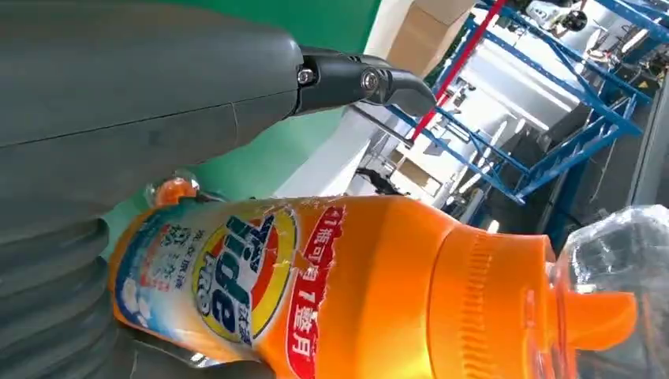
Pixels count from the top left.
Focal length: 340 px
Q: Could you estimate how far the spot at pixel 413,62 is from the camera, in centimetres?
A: Around 97.8 cm.
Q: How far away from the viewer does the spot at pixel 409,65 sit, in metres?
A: Depth: 0.991 m.
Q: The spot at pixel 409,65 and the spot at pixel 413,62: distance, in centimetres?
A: Around 1.6 cm, point to point.
